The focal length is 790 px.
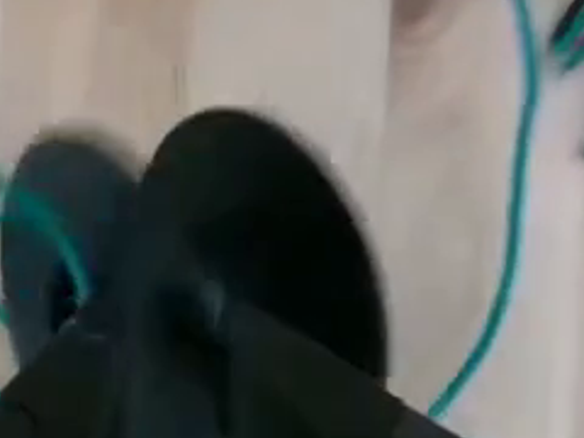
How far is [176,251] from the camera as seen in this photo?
4.44 inches

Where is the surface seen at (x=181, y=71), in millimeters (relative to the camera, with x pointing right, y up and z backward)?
(-25, 33, -175)

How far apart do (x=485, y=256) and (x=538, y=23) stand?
5.3 centimetres

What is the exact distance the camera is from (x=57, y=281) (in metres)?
0.126

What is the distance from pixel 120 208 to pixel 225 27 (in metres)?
0.072

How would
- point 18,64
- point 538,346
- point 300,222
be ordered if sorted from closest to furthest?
point 300,222
point 18,64
point 538,346

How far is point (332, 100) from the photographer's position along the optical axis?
181mm

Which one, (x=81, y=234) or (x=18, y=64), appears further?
(x=18, y=64)

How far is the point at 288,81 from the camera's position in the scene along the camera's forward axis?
0.180m

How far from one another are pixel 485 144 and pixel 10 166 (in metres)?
0.105

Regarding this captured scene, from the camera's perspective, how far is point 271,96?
179 mm

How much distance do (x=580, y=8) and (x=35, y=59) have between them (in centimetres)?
12.0

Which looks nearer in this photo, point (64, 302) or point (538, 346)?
point (64, 302)

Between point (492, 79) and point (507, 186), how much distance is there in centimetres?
2.4

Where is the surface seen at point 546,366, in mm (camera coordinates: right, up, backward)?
(53, -32, -189)

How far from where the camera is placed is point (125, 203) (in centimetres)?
11.8

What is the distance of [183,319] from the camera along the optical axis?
111mm

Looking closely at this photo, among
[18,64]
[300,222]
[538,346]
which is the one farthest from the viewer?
[538,346]

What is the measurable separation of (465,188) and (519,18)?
3.9 cm

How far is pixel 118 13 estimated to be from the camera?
0.173 metres

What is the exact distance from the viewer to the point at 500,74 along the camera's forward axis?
0.188 metres

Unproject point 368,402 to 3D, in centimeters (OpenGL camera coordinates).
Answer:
(0.7, -1.7, -7.9)
